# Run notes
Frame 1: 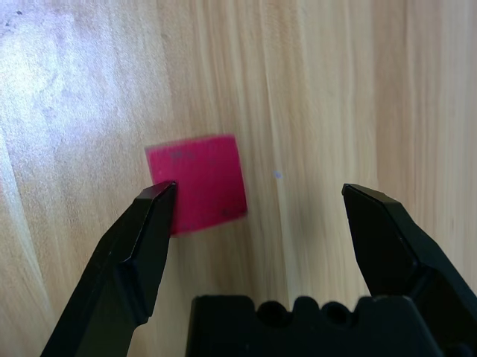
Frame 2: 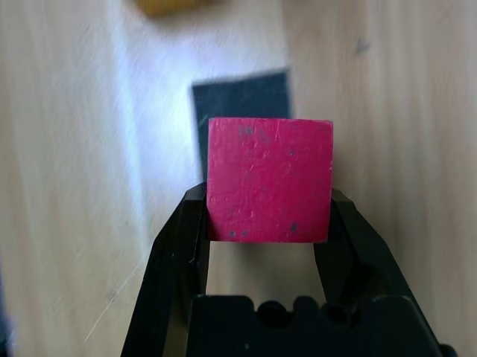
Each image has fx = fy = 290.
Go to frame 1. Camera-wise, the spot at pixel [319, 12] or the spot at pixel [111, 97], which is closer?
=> The spot at pixel [111, 97].
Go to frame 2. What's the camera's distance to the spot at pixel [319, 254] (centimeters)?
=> Approximately 11.2 cm.
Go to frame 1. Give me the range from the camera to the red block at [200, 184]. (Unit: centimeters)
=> Approximately 15.1 cm.
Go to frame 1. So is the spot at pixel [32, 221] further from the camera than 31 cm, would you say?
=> No.
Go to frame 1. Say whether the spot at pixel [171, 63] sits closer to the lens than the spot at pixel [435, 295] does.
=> No.
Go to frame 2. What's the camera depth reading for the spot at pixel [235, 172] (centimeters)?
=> Approximately 10.1 cm.
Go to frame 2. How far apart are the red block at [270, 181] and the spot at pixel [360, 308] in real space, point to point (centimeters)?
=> Approximately 4.9 cm.
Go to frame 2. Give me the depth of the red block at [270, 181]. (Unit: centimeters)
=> Approximately 10.0 cm.
